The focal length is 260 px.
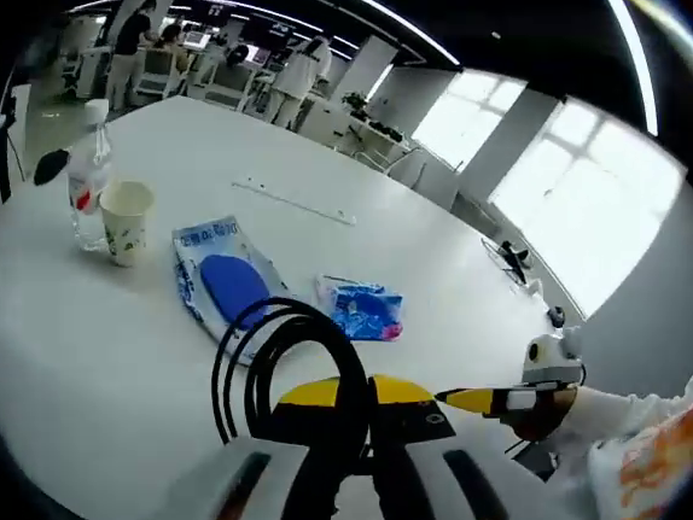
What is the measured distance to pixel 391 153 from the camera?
3.29 meters

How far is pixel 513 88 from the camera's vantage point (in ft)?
7.78

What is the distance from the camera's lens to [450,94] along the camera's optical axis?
3.55m

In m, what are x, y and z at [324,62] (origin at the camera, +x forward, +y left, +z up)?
(2.037, 0.257, 2.043)

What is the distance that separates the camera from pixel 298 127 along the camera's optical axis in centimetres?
281.6

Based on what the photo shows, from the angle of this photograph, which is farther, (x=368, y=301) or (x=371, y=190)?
(x=371, y=190)

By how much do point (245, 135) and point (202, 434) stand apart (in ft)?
2.56

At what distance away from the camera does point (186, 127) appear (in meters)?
0.55

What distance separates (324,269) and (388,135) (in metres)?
3.39

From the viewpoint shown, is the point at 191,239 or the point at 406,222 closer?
the point at 191,239

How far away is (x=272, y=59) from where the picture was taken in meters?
2.39

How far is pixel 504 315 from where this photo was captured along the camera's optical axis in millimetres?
702

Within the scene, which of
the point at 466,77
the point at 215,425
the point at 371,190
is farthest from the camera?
the point at 466,77

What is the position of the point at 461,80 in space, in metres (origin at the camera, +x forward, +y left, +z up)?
(3.354, -2.006, 3.235)

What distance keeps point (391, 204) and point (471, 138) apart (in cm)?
309.3

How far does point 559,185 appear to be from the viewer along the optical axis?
1786 millimetres

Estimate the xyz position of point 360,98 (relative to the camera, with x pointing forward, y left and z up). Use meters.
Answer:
(3.140, -0.175, 2.336)

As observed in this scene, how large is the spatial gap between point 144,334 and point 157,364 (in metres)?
0.04

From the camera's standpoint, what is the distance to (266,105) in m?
2.35

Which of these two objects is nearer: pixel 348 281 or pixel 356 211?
pixel 348 281

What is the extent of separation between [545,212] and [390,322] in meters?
2.49

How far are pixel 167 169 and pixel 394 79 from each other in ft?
22.79

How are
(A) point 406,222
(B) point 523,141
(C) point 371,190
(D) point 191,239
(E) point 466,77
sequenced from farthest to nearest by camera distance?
(E) point 466,77, (B) point 523,141, (C) point 371,190, (A) point 406,222, (D) point 191,239
